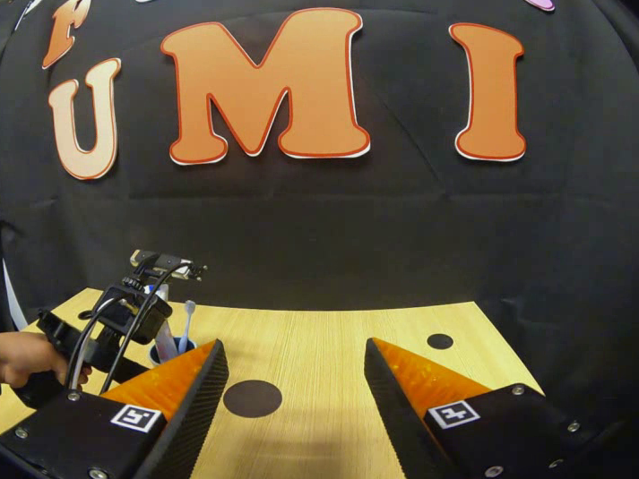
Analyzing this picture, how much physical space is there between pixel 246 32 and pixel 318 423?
0.747 m

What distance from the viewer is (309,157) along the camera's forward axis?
486 mm

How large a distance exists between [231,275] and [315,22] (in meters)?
0.616

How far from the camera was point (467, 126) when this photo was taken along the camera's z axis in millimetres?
439

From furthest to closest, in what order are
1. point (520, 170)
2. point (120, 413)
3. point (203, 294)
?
point (203, 294) → point (520, 170) → point (120, 413)

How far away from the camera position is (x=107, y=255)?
647mm

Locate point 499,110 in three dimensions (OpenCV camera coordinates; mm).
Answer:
(347, -262, 413)

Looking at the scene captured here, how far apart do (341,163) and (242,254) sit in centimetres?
30.0

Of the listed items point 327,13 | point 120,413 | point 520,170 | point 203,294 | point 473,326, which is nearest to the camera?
point 120,413

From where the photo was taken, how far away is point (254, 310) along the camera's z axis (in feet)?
2.227

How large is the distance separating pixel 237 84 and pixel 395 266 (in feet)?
1.661

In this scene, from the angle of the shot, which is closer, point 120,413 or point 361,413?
point 120,413

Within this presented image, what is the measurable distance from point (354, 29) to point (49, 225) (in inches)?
40.00

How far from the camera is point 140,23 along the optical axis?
0.361 m

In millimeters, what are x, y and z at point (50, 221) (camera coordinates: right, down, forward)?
(-836, -47, 609)

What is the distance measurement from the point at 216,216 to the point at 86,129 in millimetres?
440

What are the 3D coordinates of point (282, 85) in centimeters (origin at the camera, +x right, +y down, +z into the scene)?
(-5.6, -29.7, 42.5)

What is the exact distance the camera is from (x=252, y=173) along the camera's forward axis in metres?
0.512

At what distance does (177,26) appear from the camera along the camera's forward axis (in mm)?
370

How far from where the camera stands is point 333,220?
1.798 ft

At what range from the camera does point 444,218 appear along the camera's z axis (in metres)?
0.530

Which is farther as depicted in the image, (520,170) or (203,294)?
(203,294)

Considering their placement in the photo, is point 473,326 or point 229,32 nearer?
point 229,32
